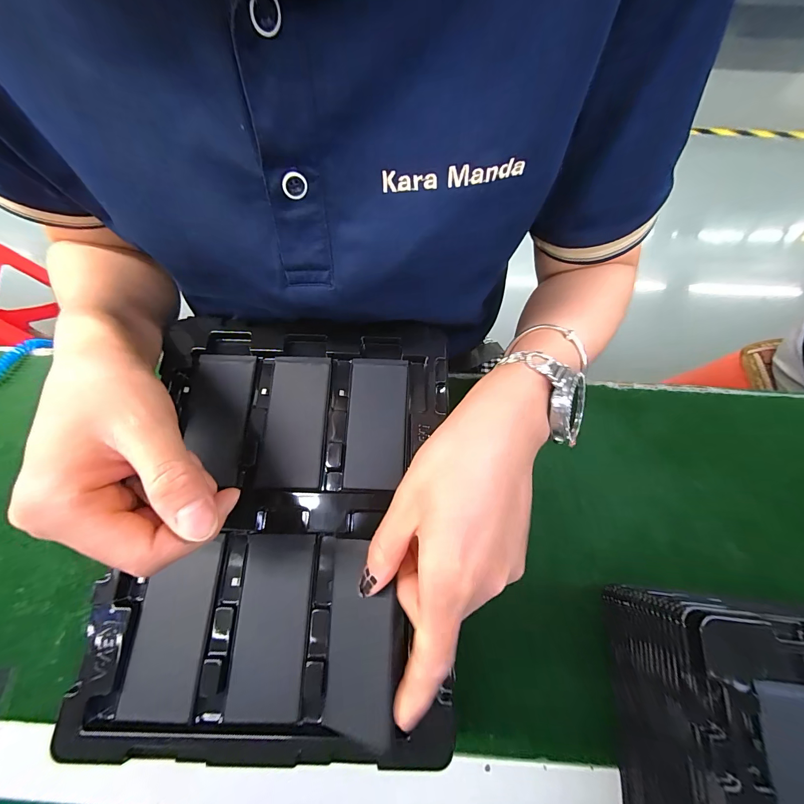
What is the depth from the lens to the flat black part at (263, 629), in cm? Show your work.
Opposite edges: (278, 535), (260, 723)
Real span across the view ≈ 11.5 cm
Span in pixels = √((278 − 260)² + (723 − 535)²) = 189 px
Focal length ≈ 340 px
Depth = focal length × real span ÷ span in pixels = 340 × 11.5 ÷ 189 = 20.7 cm
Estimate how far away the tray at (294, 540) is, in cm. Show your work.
Opposite edges: (252, 321), (252, 767)
Real span across the view ≈ 29.4 cm
Span in pixels = 767 − 321 = 446 px
Depth = focal length × real span ÷ span in pixels = 340 × 29.4 ÷ 446 = 22.4 cm
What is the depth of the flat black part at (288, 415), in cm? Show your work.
Opposite edges: (299, 358), (287, 489)
Real span across the view ≈ 9.7 cm
Span in pixels = √((299 − 287)² + (489 − 358)²) = 132 px
Depth = focal length × real span ÷ span in pixels = 340 × 9.7 ÷ 132 = 25.0 cm
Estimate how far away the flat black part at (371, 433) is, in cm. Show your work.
Opposite edges: (379, 360), (372, 490)
Real span across the view ≈ 9.7 cm
Span in pixels = √((379 − 372)² + (490 − 360)²) = 130 px
Depth = focal length × real span ÷ span in pixels = 340 × 9.7 ÷ 130 = 25.4 cm
